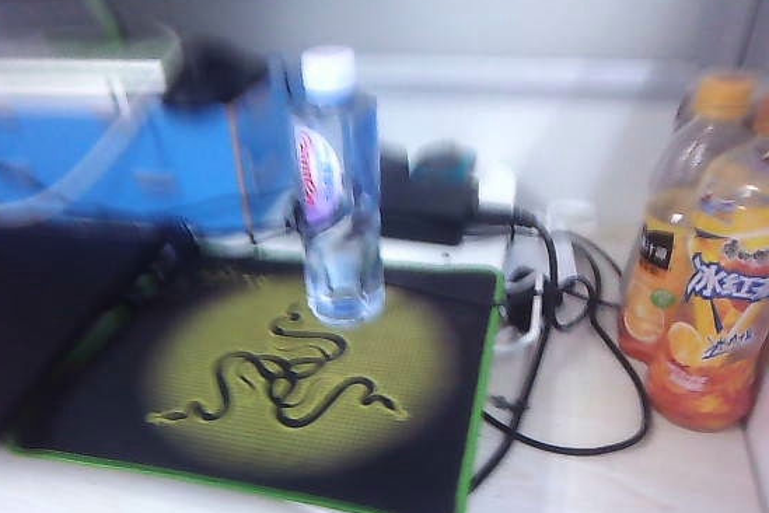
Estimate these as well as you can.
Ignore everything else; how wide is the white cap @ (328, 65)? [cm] Roughly 3.1cm
